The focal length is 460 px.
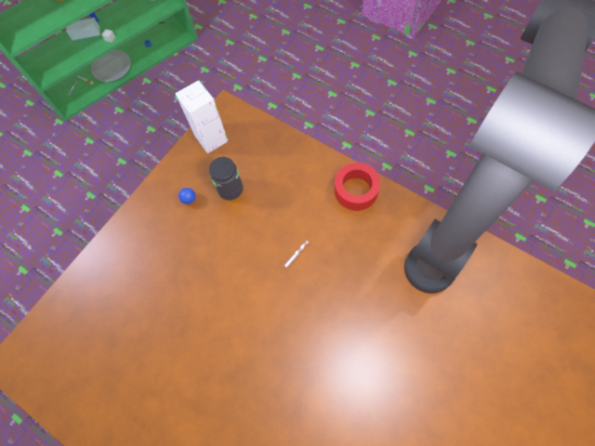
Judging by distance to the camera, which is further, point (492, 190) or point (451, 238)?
point (451, 238)

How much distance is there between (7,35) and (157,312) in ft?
4.606

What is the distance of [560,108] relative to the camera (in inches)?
18.27

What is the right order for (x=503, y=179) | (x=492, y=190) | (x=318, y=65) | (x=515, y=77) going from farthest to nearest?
(x=318, y=65) > (x=492, y=190) > (x=503, y=179) > (x=515, y=77)

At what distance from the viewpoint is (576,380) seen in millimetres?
1009

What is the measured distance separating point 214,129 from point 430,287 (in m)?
0.681

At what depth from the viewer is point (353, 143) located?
2.010 metres

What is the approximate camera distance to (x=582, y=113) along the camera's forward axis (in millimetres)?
460

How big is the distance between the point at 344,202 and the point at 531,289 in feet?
1.614

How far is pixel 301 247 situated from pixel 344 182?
0.705 ft

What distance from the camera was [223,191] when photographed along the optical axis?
1.170 metres

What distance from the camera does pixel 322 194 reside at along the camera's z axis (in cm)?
121.5

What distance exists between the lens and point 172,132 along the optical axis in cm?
208.1

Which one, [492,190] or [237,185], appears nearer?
[492,190]

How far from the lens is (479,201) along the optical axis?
2.098 ft

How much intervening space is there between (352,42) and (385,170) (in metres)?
0.722

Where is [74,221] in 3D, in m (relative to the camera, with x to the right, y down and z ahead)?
(-0.939, -0.006, 1.931)

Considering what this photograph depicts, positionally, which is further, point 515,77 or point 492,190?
point 492,190

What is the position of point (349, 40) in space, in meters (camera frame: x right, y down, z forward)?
(0.252, -0.892, 2.236)

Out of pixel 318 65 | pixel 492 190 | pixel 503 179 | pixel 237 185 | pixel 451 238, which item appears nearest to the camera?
pixel 503 179

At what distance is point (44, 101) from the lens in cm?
218.5

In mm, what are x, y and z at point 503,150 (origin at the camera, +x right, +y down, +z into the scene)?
(222, -78, 494)

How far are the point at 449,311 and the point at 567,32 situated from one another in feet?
2.123
